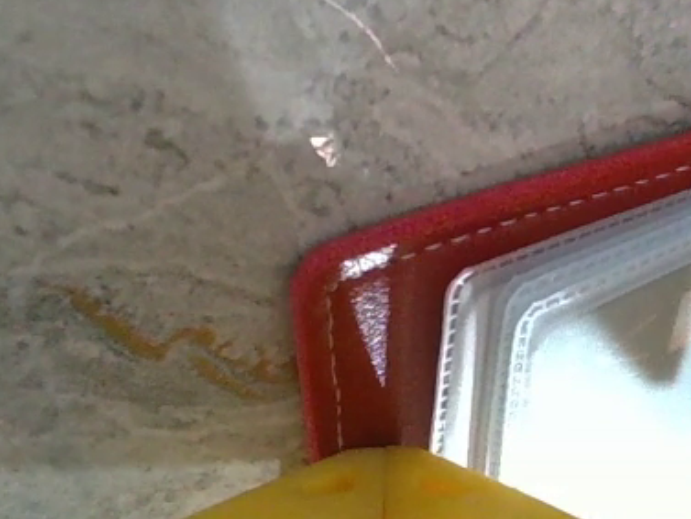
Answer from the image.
**Give me the range from the camera to the spot at pixel (607, 83). A rough figure will do.**
3 inches.

**How far away from the viewer does the spot at pixel (442, 158) sit? A rough figure will do.**
3 inches.

**How far back from the lens is the spot at pixel (499, 37)? A rough figure will do.**
3 inches.

**Hey, which is nearer the camera, the spot at pixel (658, 222) or the spot at pixel (85, 283)?**
The spot at pixel (85, 283).

**Straight-line distance, the spot at pixel (442, 158) to the spot at pixel (596, 252)? A rough figure will do.**
1 inch.

**i need the depth for the spot at pixel (596, 252)
A rough figure will do.**
3 inches.

**What's the camera's distance to the spot at pixel (288, 309)? A rough figure will do.**
3 inches.

